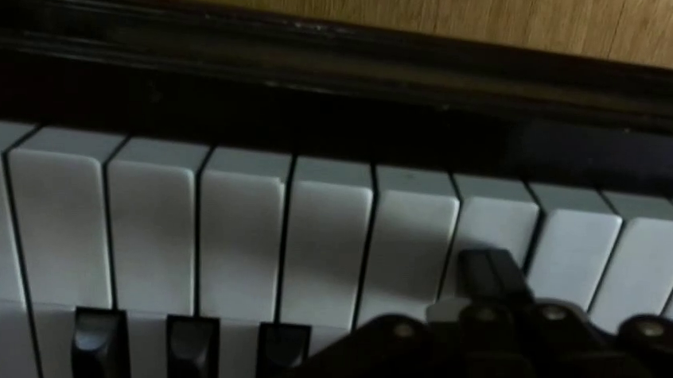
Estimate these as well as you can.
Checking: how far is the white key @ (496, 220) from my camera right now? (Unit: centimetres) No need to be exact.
16 cm.
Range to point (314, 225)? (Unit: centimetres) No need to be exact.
16 cm.
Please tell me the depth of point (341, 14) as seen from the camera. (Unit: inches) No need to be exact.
33 in.
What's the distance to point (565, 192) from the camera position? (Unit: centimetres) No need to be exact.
17 cm.
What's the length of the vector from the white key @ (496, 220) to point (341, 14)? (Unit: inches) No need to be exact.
29 in.
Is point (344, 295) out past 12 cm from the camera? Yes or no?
Yes.
